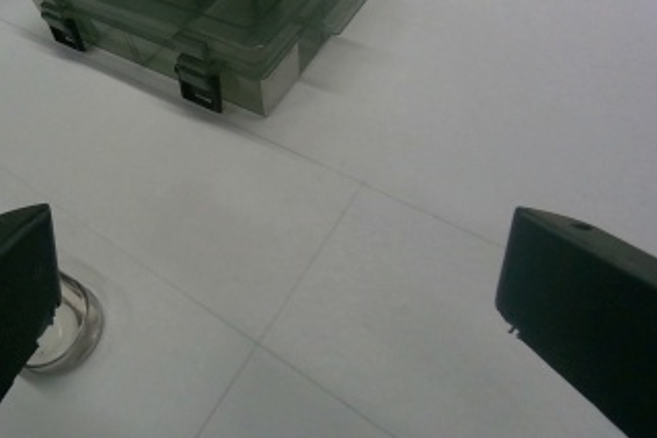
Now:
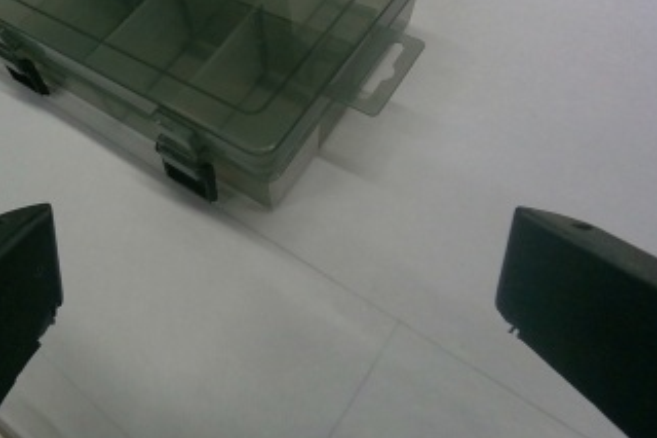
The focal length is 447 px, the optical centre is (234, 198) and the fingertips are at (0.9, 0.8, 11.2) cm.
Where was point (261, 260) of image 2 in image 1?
[258, 151]
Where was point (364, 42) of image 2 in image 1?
out of view
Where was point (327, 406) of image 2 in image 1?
[309, 241]
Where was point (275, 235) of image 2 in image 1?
[268, 134]
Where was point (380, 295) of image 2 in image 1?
[348, 167]
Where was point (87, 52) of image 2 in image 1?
[124, 0]
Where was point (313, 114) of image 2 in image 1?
[291, 30]
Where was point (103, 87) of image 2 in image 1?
[134, 27]
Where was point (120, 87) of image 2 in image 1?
[148, 20]
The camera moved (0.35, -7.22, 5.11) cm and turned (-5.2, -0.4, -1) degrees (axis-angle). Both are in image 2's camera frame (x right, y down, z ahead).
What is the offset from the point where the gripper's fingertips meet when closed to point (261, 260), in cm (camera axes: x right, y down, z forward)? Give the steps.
Same point in image 1: (258, 151)
Lens distortion: small
With the camera's turn undone = (258, 151) rotated by (5.2, 0.4, 1) degrees = (263, 110)
Parallax in y = 110 - 260 = -150 px
Pixels from centre = 110 - 198 = -88 px
Depth = (focal length · move down - pixels from centre · move ahead) / parallax = (447 · (-7.22) - (-88) · 5.11) / (-150) = (-3227.34 - (-449.68)) / (-150) = -2777.66 / (-150) = 18.5 cm
Right of the camera = (x - centre x) · depth / focal length = (261 - 234) · 18.5 / 447 = 1.1 cm
Down from the camera = (y - centre y) · depth / focal length = (260 - 198) · 18.5 / 447 = 2.6 cm
Offset = (right, down, depth) - fingertips = (1.1, 2.6, 18.5) - (0.9, 0.8, 11.2) = (0.2, 1.8, 7.3) cm
Between the fingers? no
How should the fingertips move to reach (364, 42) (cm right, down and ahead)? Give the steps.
Same point in image 1: out of view, so can't triangulate
Estimated depth ≈ 17.0 cm
Right of the camera = (x - centre x) · depth / focal length = (364 - 234) · 17.0 / 447 = 4.9 cm
Down from the camera = (y - centre y) · depth / focal length = (42 - 198) · 17.0 / 447 = -5.9 cm
Offset = (right, down, depth) - fingertips = (4.9, -5.9, 17.0) - (0.9, 0.8, 11.2) = (4.0, -6.7, 5.8) cm
Between the fingers? no
